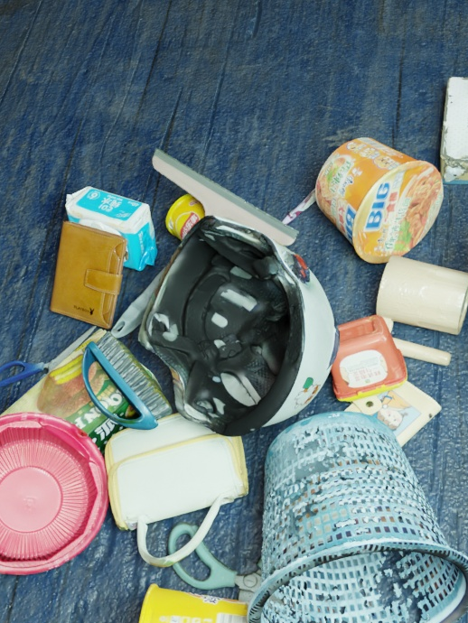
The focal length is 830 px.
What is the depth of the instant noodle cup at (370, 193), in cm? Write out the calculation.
Endpoints: (340, 145), (419, 241)
True size ≈ 16.8 cm
Apparent size = √((419 - 340)² + (241 - 145)²) = 124 px
Distance from the camera = focal length × true size / apparent size = 830 × 16.8 / 124 = 112.5 cm
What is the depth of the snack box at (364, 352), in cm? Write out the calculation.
Endpoints: (353, 320), (375, 394)
True size ≈ 9.4 cm
Apparent size = √((375 - 353)² + (394 - 320)²) = 77 px
Distance from the camera = focal length × true size / apparent size = 830 × 9.4 / 77 = 101.3 cm
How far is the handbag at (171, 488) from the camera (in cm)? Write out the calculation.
Endpoints: (169, 415), (169, 566)
True size ≈ 17.9 cm
Apparent size = 566 - 415 = 151 px
Distance from the camera = focal length × true size / apparent size = 830 × 17.9 / 151 = 98.4 cm
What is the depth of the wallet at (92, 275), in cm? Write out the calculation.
Endpoints: (97, 228), (83, 321)
True size ≈ 13.1 cm
Apparent size = √((97 - 83)² + (321 - 228)²) = 94 px
Distance from the camera = focal length × true size / apparent size = 830 × 13.1 / 94 = 115.7 cm
